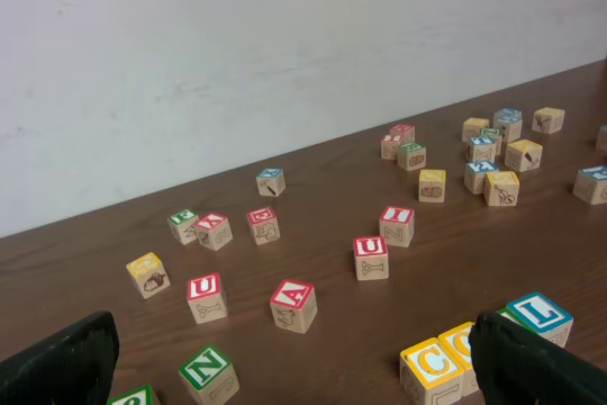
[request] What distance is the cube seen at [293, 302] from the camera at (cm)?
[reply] 30 centimetres.
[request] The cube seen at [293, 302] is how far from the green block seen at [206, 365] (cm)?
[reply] 8 centimetres
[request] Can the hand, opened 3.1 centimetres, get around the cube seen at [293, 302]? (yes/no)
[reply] No.
